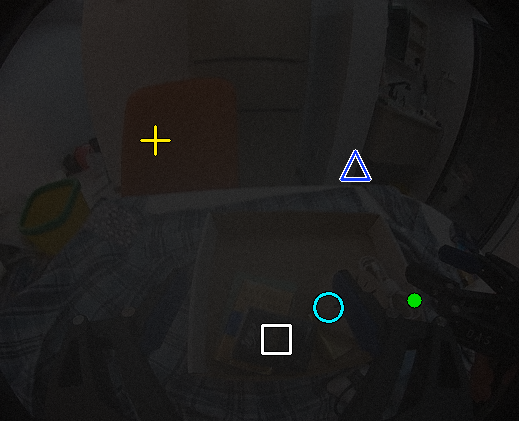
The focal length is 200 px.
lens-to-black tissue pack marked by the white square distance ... 5.3 in
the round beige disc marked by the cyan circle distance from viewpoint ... 6.3 in
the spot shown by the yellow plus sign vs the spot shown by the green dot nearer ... the spot shown by the green dot
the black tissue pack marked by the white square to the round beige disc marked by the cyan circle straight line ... 2.3 in
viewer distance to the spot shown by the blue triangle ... 46.9 in
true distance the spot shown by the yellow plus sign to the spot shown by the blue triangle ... 46.8 in
